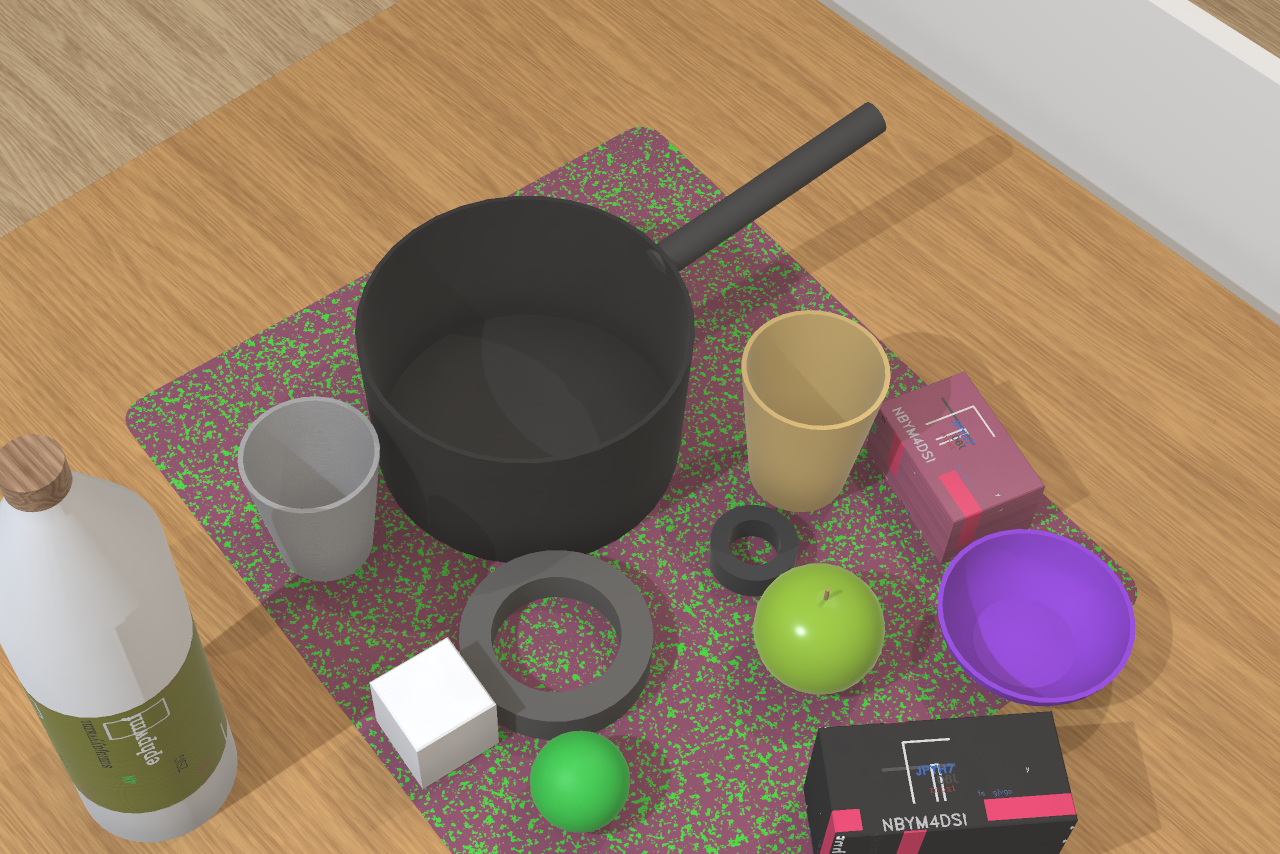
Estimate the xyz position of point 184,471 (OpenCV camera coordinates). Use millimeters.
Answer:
(-285, 28, 1169)

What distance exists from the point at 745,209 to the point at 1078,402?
0.864ft

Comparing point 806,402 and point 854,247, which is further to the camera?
point 854,247

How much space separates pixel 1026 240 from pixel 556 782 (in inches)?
21.24

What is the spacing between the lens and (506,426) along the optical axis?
3.909 feet

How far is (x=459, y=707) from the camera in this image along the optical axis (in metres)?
1.026

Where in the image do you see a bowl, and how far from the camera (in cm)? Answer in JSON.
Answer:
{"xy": [1035, 617], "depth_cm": 112.4}

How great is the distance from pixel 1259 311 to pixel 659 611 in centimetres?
51.3

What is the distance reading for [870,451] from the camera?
1.189 meters

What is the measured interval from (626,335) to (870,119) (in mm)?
211

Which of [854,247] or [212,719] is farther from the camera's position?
[854,247]

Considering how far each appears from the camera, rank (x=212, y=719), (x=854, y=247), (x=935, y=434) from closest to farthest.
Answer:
(x=212, y=719), (x=935, y=434), (x=854, y=247)

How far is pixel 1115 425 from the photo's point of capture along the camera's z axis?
1213 millimetres

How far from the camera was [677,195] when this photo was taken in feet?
4.313

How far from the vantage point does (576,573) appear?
1.108 m

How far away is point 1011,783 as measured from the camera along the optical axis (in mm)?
979

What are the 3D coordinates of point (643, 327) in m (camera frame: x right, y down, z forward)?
(0.002, -0.064, 1.202)

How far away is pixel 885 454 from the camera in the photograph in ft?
3.832

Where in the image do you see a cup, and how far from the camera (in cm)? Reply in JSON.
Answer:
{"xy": [314, 473], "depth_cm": 113.2}
